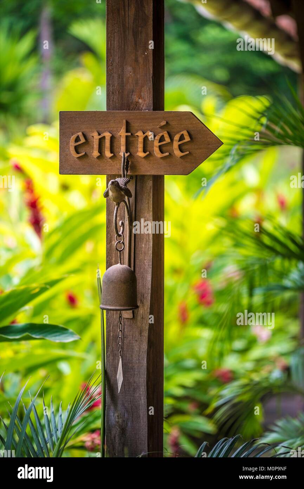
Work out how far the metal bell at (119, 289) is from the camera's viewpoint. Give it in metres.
1.365

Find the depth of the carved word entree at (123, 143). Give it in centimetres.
140.7

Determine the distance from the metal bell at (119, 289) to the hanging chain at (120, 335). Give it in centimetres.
13.0

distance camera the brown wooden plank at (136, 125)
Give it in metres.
1.407

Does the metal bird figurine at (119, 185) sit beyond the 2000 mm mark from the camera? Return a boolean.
false

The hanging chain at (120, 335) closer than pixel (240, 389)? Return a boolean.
true

